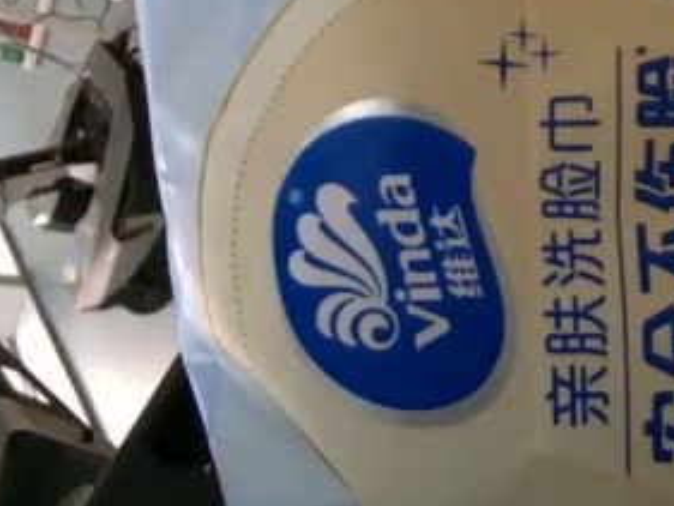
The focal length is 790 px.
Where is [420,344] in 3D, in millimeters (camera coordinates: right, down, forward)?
(7, 7, 60)

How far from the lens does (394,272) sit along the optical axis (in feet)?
0.197

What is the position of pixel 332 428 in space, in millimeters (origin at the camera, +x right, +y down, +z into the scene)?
(0, 14, 64)

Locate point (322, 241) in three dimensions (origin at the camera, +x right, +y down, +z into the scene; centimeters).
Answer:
(-0.1, -0.1, 6.2)

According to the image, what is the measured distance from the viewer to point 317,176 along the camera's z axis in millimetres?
61

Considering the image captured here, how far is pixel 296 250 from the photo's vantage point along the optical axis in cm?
6.3

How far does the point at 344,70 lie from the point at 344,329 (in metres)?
0.020

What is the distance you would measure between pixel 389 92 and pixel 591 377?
2.6 cm

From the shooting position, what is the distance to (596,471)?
0.059 meters

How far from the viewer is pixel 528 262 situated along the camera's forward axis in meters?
0.057

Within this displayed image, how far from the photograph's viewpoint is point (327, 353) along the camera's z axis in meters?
0.063

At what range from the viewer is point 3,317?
3233mm

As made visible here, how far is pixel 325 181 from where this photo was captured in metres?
0.061

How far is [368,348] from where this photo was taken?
62mm

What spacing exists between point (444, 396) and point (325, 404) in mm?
10
